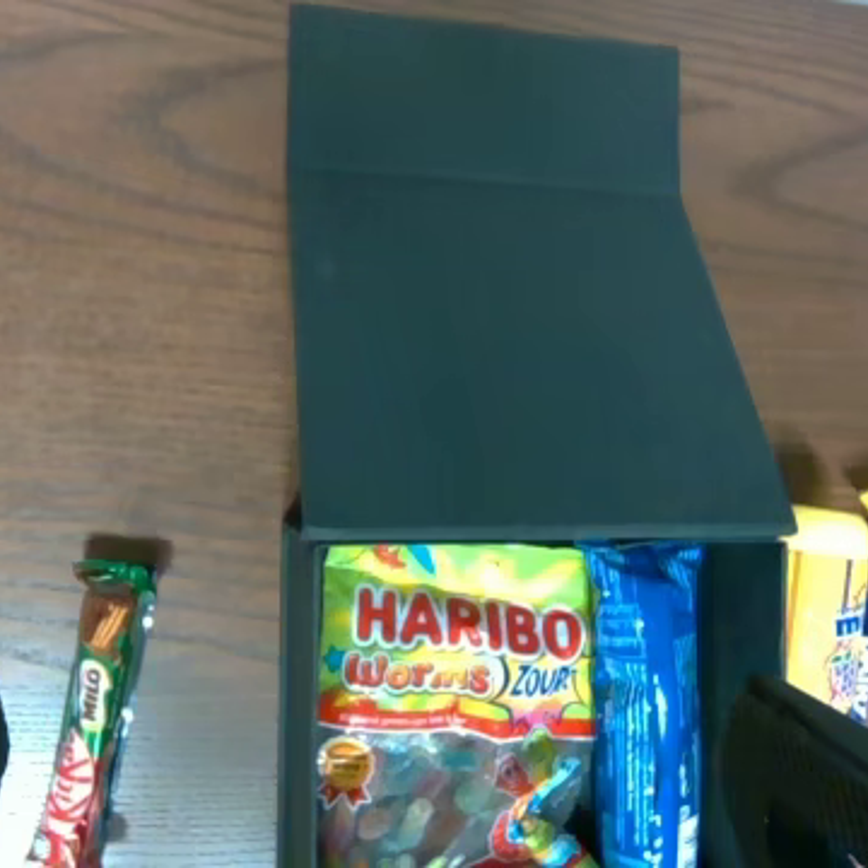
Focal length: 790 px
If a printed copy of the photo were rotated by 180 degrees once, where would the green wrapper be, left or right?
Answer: Right
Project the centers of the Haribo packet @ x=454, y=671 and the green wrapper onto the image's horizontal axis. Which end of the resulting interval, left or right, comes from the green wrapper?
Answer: Left
